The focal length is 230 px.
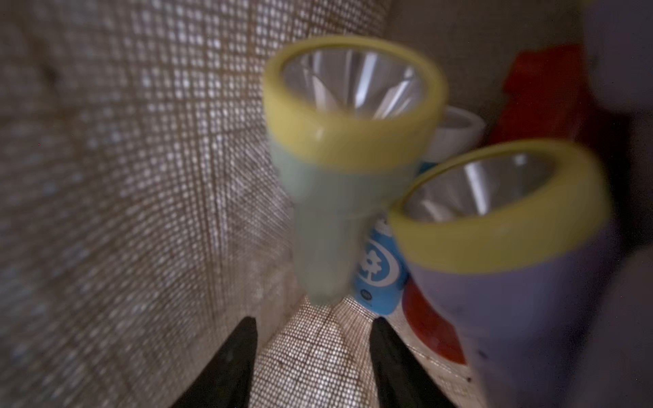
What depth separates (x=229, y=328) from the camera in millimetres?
169

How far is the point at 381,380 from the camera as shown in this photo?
0.276 ft

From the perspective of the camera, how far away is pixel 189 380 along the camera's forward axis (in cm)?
15.5

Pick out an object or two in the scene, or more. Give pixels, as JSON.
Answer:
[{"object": "blue flashlight", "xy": [380, 275]}, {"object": "lavender flashlight", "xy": [512, 282]}, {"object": "pale green flashlight", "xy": [329, 219]}, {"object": "red flashlight", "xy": [544, 91]}]

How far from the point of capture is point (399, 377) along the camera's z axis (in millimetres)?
66

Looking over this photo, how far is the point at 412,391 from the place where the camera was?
0.194 ft

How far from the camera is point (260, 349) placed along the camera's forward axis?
28.2 cm

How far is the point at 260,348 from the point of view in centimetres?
28.0
